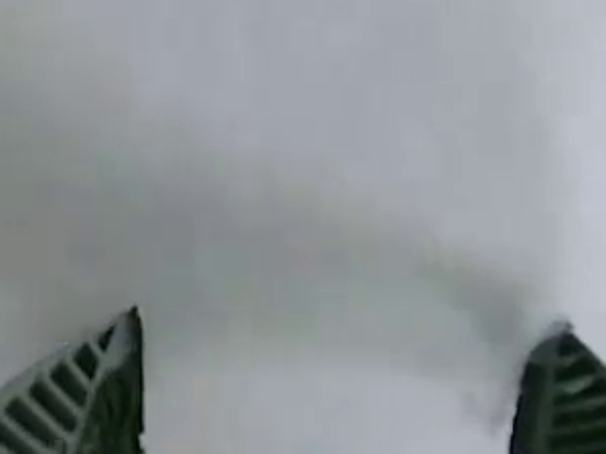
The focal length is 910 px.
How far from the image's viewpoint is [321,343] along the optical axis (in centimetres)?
12.0

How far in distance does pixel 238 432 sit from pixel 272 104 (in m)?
0.044

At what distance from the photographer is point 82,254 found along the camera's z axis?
0.373ft

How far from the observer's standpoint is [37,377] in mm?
105

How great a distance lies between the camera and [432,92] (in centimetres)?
11.3

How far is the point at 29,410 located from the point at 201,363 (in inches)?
1.01

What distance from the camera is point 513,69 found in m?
0.113

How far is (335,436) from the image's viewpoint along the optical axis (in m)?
0.124

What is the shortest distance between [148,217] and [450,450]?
0.167 ft

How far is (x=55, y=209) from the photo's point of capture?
112 mm

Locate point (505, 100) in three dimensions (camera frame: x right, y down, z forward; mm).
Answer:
(24, -15, 114)

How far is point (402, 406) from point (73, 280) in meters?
0.046

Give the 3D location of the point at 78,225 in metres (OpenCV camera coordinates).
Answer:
(-0.028, 0.000, 0.113)

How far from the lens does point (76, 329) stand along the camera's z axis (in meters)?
0.117

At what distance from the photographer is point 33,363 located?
11.8 cm

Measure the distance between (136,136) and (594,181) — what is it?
0.185 ft

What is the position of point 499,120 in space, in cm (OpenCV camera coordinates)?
(2.4, -1.3, 11.4)

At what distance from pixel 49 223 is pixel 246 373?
32mm
